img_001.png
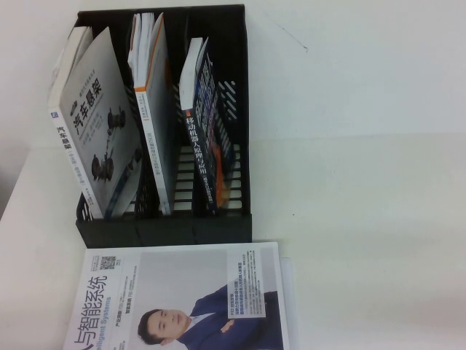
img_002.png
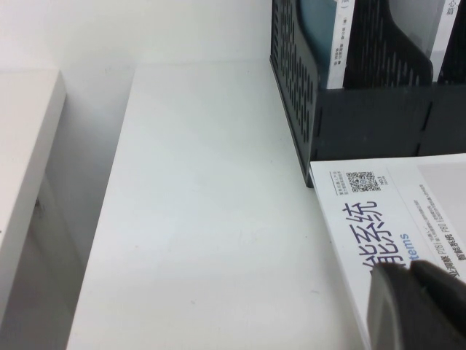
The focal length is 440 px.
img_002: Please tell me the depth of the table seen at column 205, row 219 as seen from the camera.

About 14.3 in.

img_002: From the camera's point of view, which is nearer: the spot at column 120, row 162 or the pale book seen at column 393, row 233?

That's the pale book seen at column 393, row 233.

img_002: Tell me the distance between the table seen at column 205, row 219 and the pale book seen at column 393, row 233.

That's roughly 5.7 in.

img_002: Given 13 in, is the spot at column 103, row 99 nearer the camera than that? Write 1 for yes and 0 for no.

0

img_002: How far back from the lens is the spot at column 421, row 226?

Roughly 12.5 in.

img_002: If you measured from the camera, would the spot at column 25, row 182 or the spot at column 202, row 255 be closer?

The spot at column 202, row 255, I think.

